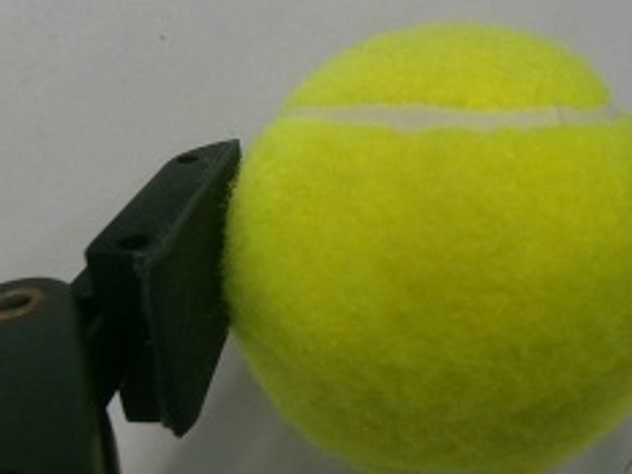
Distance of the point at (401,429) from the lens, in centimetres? Around 7.6 cm.
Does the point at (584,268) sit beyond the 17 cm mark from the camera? no
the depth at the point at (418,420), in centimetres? 7.5 cm or so.
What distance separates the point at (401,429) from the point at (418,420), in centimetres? Around 0.3 cm.
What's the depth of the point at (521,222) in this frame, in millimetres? It's about 70 mm away.
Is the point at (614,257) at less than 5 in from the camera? yes
